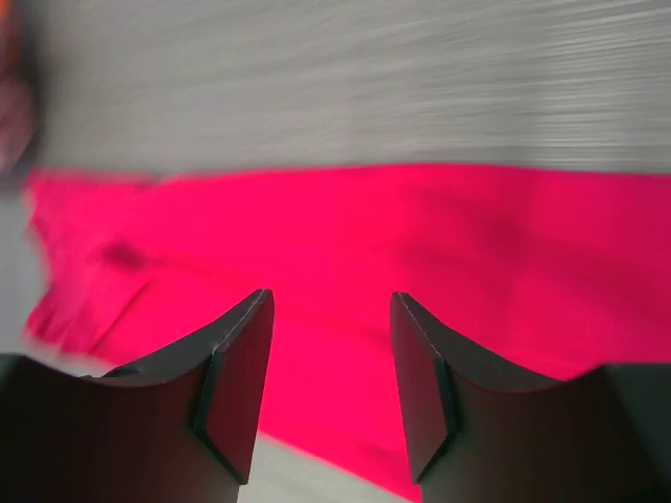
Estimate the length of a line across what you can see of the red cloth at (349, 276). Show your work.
Real size ≈ 19.2 cm
Endpoints: (349, 169), (349, 469)
Apparent size = 469 - 169 = 300 px
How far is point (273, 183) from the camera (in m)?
0.281
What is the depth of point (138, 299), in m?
0.371
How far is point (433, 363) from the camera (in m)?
0.083
